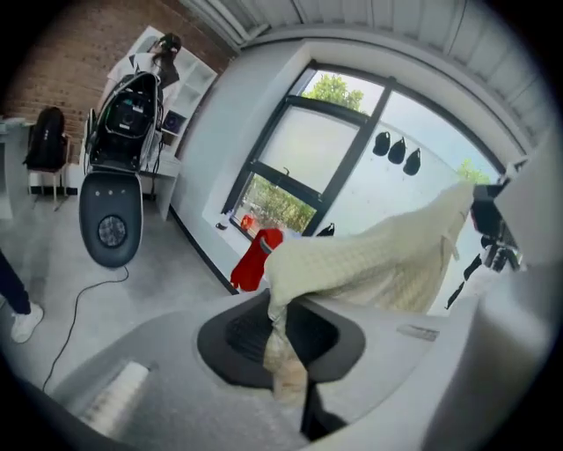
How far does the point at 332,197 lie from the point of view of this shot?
Maybe 100.5 centimeters.
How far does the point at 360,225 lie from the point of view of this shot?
Maybe 98.7 centimeters.
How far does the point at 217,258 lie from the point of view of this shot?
Maybe 117.0 centimeters.
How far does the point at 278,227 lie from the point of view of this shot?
Maybe 130.3 centimeters.
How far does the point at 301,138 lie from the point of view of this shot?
Maybe 114.4 centimeters.
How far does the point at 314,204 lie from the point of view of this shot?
Maybe 107.0 centimeters.
